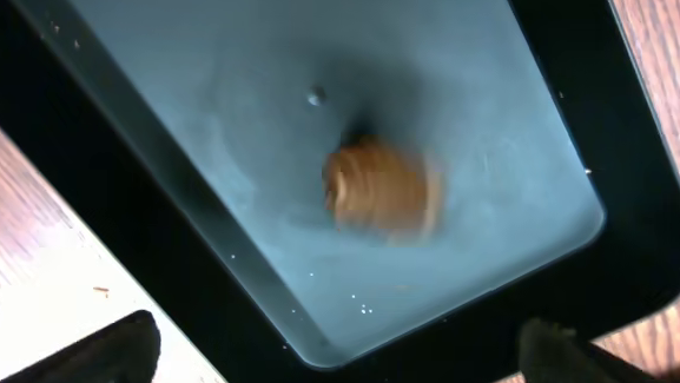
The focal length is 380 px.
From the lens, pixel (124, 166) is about 17 cm away.
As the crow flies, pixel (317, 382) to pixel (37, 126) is 17 cm.
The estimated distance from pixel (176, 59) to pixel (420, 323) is 17 cm.
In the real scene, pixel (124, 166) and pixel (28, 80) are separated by 5 cm, point to point.
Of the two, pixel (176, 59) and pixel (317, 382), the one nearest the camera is pixel (176, 59).
